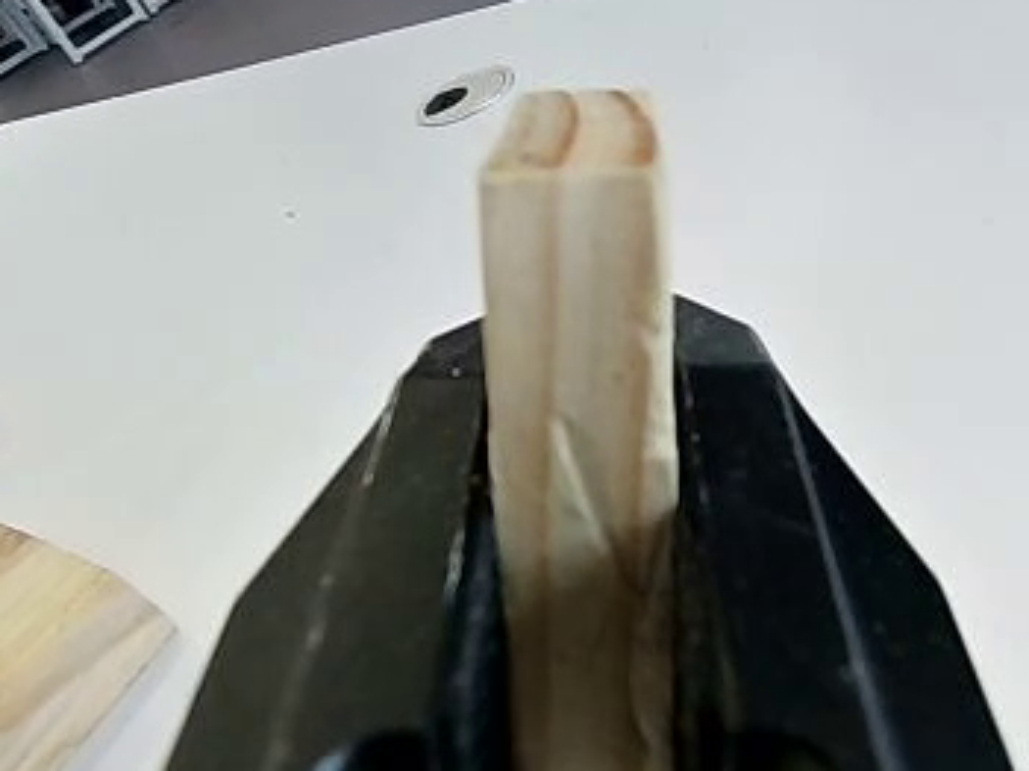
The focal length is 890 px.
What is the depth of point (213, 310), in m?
0.425
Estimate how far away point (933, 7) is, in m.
0.378
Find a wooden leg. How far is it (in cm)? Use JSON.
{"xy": [577, 298], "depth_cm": 6.2}
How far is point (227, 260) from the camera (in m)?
0.460
